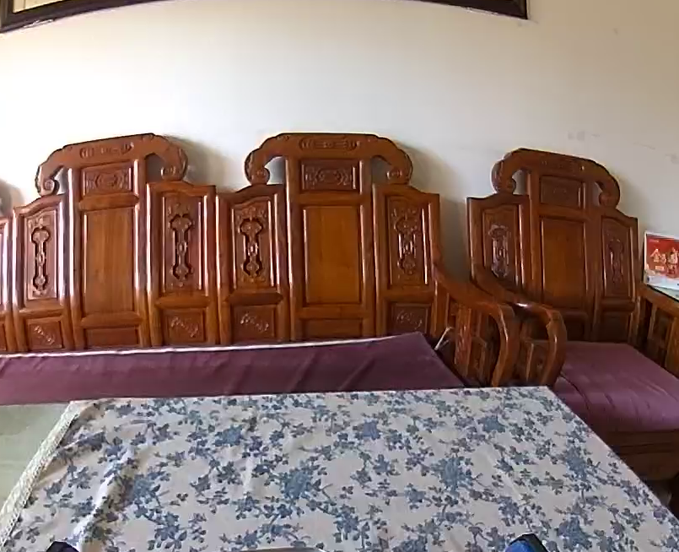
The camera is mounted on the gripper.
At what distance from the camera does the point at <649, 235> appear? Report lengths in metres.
The camera is 1.757 m from the point at <649, 235>.
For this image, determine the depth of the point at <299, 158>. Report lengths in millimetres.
Roughly 1602 mm from the viewpoint.
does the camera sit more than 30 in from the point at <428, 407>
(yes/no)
Yes
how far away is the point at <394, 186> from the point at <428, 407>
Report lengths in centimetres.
~88.1 cm
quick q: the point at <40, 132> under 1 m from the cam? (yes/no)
No
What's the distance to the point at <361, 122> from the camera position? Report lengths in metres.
Estimated at 1.650 m.
